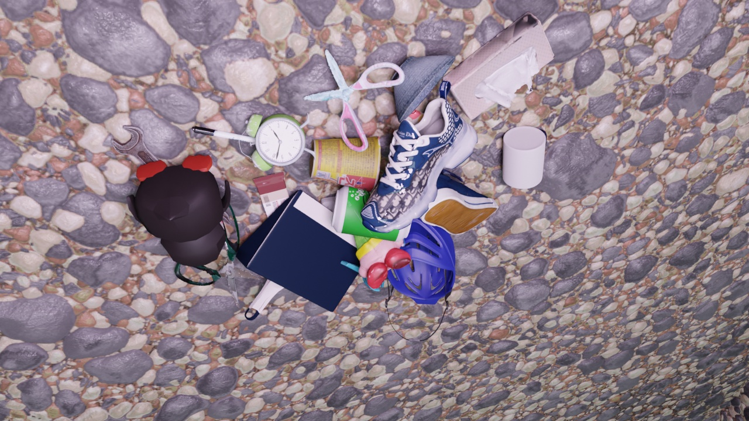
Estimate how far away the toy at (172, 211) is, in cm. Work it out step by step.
Endpoints: (193, 155), (193, 267)
Actual span ≈ 18.3 cm
Apparent span = 267 - 155 = 112 px
Focal length ≈ 540 px
Depth = focal length × actual span / apparent span = 540 × 18.3 / 112 = 88.2 cm
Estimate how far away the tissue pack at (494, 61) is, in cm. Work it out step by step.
Endpoints: (455, 99), (544, 32)
Actual span ≈ 19.1 cm
Apparent span = √((544 - 455)² + (99 - 32)²) = 111 px
Depth = focal length × actual span / apparent span = 540 × 19.1 / 111 = 92.9 cm
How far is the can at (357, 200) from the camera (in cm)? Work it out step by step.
Endpoints: (333, 210), (410, 226)
Actual span ≈ 14.4 cm
Apparent span = √((410 - 333)² + (226 - 210)²) = 79 px
Depth = focal length × actual span / apparent span = 540 × 14.4 / 79 = 98.4 cm
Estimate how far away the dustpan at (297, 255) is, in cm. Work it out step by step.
Endpoints: (302, 191), (247, 318)
Actual span ≈ 27.5 cm
Apparent span = √((302 - 247)² + (318 - 191)²) = 138 px
Depth = focal length × actual span / apparent span = 540 × 27.5 / 138 = 107.6 cm
